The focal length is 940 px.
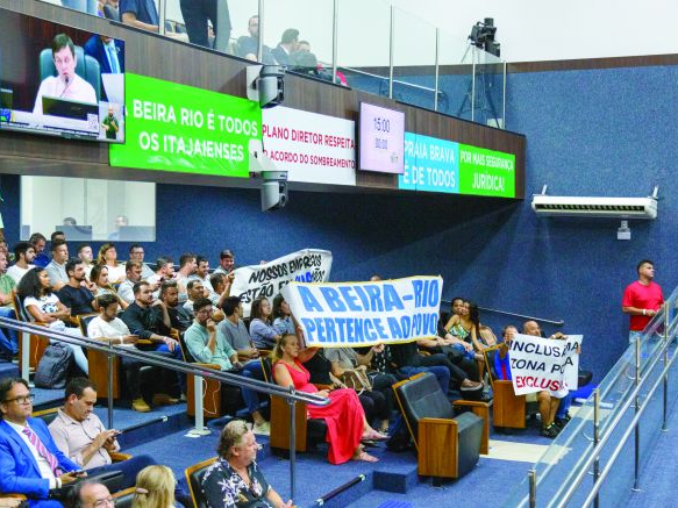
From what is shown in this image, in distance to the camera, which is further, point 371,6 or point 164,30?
point 371,6

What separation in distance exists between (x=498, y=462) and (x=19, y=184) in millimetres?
10217

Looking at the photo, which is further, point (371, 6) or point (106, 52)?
point (371, 6)

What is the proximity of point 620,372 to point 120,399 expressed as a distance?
460cm

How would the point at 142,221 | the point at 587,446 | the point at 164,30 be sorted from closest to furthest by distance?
the point at 587,446 < the point at 164,30 < the point at 142,221

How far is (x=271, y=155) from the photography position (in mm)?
8361

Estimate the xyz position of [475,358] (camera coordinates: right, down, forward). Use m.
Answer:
(1.69, 1.30, 11.75)

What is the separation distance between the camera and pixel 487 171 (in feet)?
44.6

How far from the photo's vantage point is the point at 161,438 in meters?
8.45

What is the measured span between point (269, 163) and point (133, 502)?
378 cm

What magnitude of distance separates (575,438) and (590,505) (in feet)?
2.02

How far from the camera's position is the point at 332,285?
28.0 feet

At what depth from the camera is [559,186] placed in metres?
15.0

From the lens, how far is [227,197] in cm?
1700

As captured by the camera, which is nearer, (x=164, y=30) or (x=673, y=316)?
(x=164, y=30)

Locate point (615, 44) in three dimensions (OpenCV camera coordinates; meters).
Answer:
(4.66, -3.52, 15.89)

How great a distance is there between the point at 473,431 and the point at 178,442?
268cm

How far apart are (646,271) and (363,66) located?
4.87m

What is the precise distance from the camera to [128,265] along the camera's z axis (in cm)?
1083

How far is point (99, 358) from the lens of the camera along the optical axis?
8.79m

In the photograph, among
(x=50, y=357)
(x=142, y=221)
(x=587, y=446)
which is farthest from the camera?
(x=142, y=221)

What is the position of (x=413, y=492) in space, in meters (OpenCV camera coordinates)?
(0.64, 2.05, 8.12)

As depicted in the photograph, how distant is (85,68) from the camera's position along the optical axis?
249 inches
